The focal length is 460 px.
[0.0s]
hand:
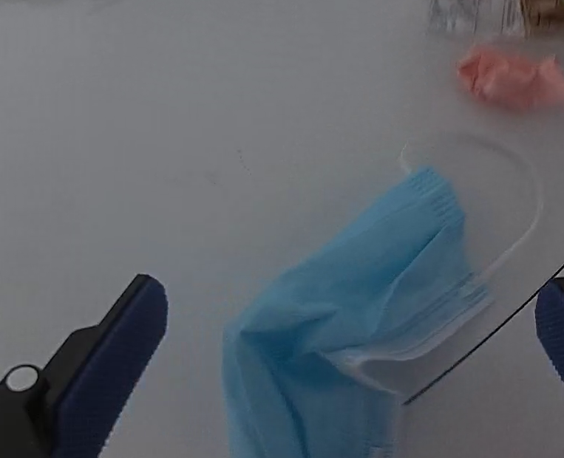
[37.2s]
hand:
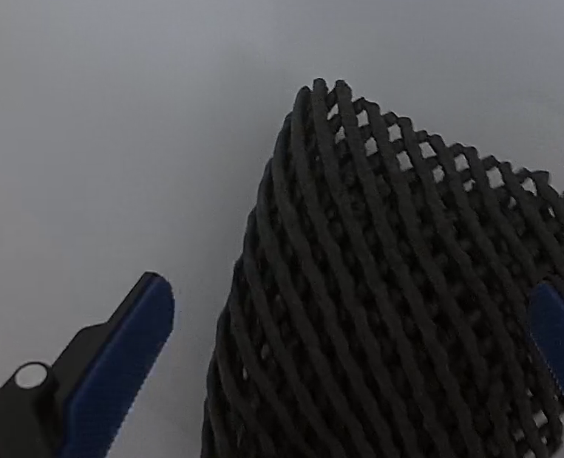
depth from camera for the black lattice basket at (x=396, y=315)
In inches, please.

Depth: 4.6 in.

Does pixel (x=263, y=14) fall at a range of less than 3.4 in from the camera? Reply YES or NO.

NO

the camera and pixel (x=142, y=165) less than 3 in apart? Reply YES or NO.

NO

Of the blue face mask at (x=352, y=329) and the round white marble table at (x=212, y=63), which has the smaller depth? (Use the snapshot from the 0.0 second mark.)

The blue face mask is closer to the camera.

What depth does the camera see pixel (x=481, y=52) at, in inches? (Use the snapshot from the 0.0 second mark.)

It's 6.9 in away.

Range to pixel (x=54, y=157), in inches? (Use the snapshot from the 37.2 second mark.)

About 6.3 in.

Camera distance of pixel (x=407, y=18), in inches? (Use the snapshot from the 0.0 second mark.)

I'd estimate 8.4 in.

